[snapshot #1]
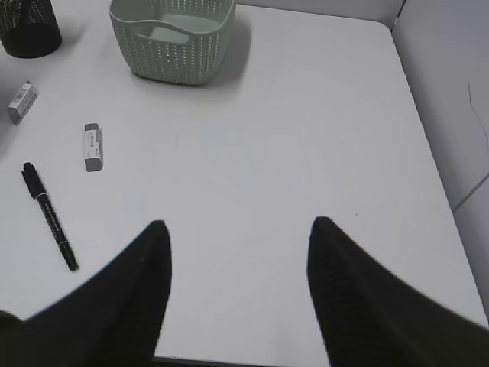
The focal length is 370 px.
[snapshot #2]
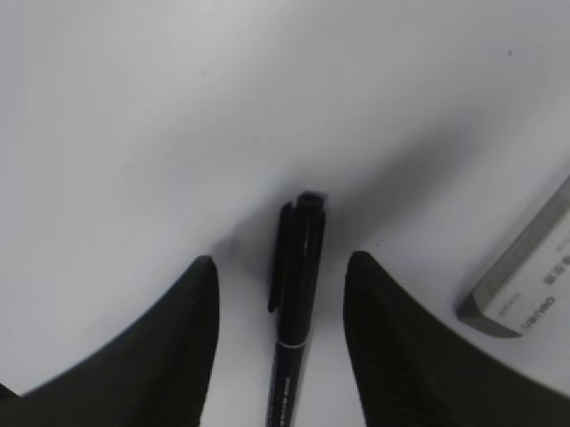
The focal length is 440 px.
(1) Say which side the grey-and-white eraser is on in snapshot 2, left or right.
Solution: Right.
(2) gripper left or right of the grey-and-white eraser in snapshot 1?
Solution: Right.
